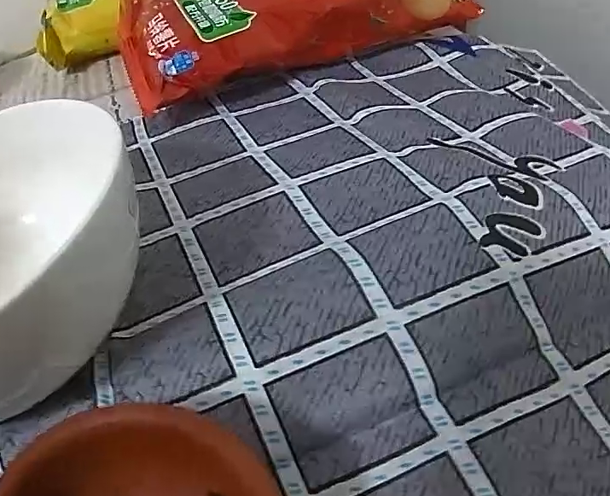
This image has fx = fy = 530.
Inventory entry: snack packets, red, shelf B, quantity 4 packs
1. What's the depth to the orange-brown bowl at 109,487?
10.8cm
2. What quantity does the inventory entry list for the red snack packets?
4 packs
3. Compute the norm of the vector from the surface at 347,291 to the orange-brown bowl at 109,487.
8.7cm
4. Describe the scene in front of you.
You are looking over a table covered with a grey cloth that has a grid of pale lines and some black lettering. A white bowl is at the left and an orange-brown rounded item is at the bottom edge, both partly cut off. Shiny red and yellow packets lie at the far side.
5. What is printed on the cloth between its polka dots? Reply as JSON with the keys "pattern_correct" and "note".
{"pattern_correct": false, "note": "The cloth has a grid of pale lines on grey rather than polka dots, with some black lettering printed on it."}
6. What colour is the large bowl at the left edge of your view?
The large bowl at the left edge is white.
